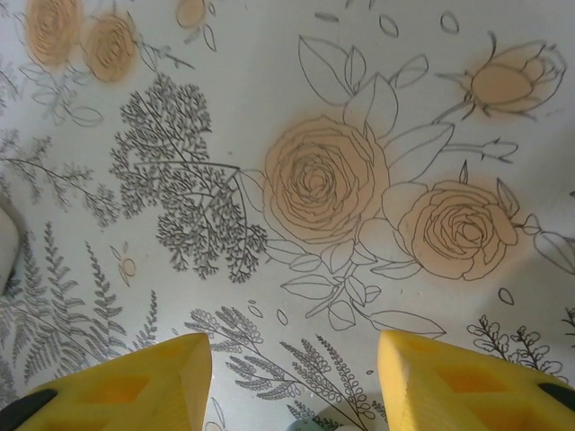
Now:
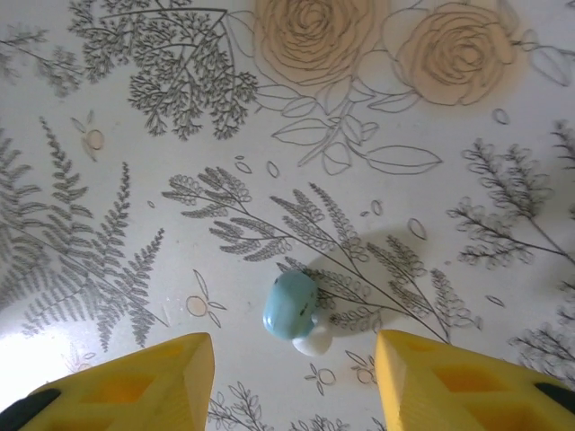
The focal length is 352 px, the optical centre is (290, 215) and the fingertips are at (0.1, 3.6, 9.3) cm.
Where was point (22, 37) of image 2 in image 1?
[74, 174]
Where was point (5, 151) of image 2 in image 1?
[58, 266]
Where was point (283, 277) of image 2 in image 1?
[295, 422]
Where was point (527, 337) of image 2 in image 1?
out of view
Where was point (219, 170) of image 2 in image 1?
[234, 310]
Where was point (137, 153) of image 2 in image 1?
[163, 284]
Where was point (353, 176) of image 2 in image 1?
[358, 334]
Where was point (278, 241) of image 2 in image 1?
[288, 384]
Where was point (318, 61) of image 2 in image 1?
[322, 222]
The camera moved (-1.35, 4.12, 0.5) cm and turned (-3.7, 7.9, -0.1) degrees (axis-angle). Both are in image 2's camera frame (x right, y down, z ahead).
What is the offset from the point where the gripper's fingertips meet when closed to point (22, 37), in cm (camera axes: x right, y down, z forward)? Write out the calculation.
In image 1: (74, 174)
Lens distortion: small
Corrected for the turn = (74, 174) rotated by (3.7, -7.9, 0.1) degrees = (-2, 145)
Parallax in y = 145 - 37 = 108 px
Pixels from centre = 145 - 215 = -70 px
Depth = (focal length × move down - pixels from centre × move ahead) / parallax = (352 × 4.12 - (-70) × 0.5) / 108 = (1450.24 - (-35)) / 108 = 1485.24 / 108 = 13.8 cm
Right of the camera ≈ -10.7 cm
Down from the camera ≈ -7.1 cm
Offset = (right, down, depth) - fingertips = (-10.7, -7.1, 13.8) - (0.1, 3.6, 9.3) = (-10.8, -10.7, 4.5) cm
Between the fingers? no
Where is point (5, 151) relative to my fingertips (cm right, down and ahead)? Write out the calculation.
In image 1: (58, 266)
Lens distortion: small
Corrected for the turn = (58, 266) rotated by (3.7, -7.9, 0.1) degrees = (-17, 247)
Parallax in y = 247 - 151 = 96 px
Pixels from centre = 247 - 215 = 32 px
Depth = (focal length × move down - pixels from centre × move ahead) / parallax = (352 × 4.12 - 32 × 0.5) / 96 = (1450.24 - 16) / 96 = 1434.24 / 96 = 14.9 cm
Right of the camera = (x - centre x) × depth / focal length = (5 - 290) × 14.9 / 352 = -12.1 cm
Down from the camera = (y - centre y) × depth / focal length = (151 - 215) × 14.9 / 352 = -2.7 cm
Offset = (right, down, depth) - fingertips = (-12.1, -2.7, 14.9) - (0.1, 3.6, 9.3) = (-12.2, -6.3, 5.6) cm
Between the fingers? no
